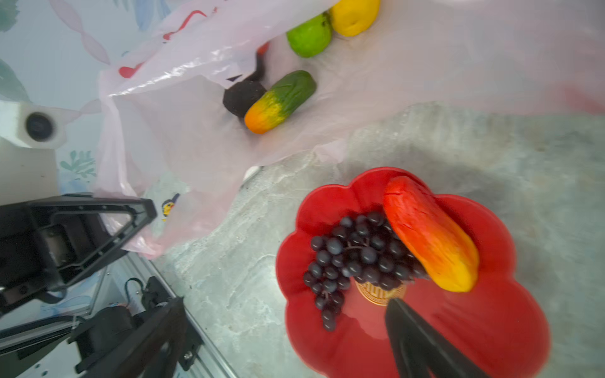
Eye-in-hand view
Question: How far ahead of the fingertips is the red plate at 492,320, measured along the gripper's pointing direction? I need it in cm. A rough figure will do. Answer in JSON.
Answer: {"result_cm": 6}

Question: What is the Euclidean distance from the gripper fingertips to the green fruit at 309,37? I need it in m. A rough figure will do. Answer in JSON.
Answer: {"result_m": 0.33}

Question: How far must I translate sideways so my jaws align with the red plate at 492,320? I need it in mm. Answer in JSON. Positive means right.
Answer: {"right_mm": 194}

